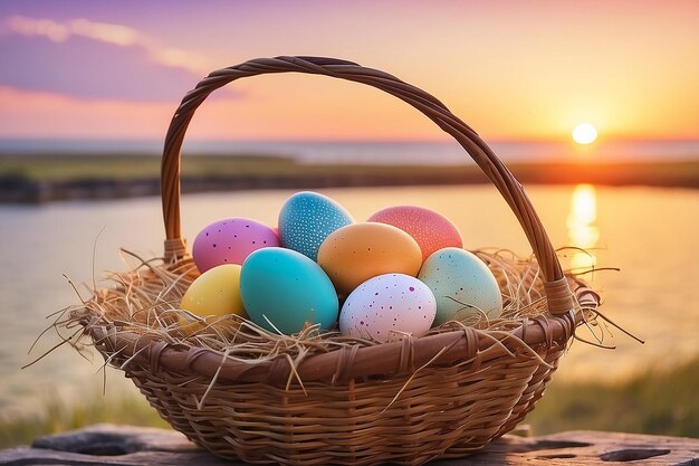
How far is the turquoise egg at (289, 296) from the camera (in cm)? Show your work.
Edges: (239, 290), (336, 291)
Actual span ≈ 4.7 cm
Span in the image = √((336 - 239)² + (291 - 290)²) = 97 px
Focal length ≈ 1140 px
Distance = focal length · actual span / span in the image = 1140 · 4.7 / 97 = 55.2 cm
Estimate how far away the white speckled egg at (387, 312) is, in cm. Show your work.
Edges: (340, 310), (436, 310)
Actual span ≈ 4.5 cm
Span in the image = 436 - 340 = 96 px
Distance = focal length · actual span / span in the image = 1140 · 4.5 / 96 = 53.4 cm
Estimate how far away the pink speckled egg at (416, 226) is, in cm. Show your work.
Edges: (368, 220), (462, 246)
Actual span ≈ 5.5 cm
Span in the image = √((462 - 368)² + (246 - 220)²) = 98 px
Distance = focal length · actual span / span in the image = 1140 · 5.5 / 98 = 64.0 cm
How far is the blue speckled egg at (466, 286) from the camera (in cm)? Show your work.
Edges: (418, 279), (495, 279)
Actual span ≈ 3.9 cm
Span in the image = 495 - 418 = 77 px
Distance = focal length · actual span / span in the image = 1140 · 3.9 / 77 = 57.7 cm
